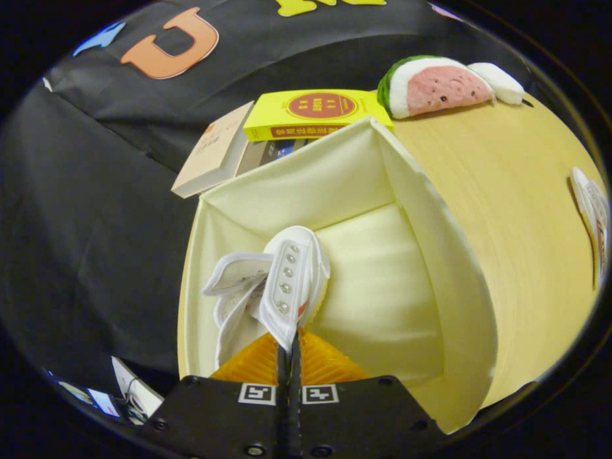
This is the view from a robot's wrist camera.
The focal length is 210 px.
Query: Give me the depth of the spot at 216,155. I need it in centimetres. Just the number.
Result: 35.3
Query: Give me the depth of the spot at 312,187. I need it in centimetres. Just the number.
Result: 19.9
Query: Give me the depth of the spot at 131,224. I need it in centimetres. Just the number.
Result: 60.7
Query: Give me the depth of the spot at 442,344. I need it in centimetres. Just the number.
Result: 15.6
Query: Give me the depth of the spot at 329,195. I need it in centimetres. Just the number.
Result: 21.4
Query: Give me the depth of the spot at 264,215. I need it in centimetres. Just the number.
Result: 23.5
